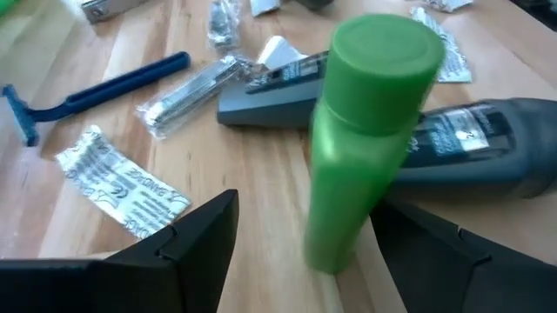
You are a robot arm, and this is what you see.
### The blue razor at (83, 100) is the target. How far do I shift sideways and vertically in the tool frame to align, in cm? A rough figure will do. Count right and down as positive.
-14, -3

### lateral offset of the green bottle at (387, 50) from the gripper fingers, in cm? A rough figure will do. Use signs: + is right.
+1

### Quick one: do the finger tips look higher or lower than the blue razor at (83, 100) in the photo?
lower

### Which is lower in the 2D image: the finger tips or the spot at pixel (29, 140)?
the finger tips

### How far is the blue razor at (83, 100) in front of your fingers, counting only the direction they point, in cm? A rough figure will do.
9

